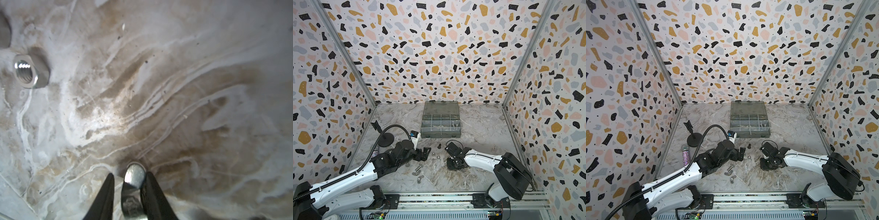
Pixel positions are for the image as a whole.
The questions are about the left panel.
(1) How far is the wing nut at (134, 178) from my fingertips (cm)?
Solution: Around 0.3 centimeters to the wing nut at (134, 178).
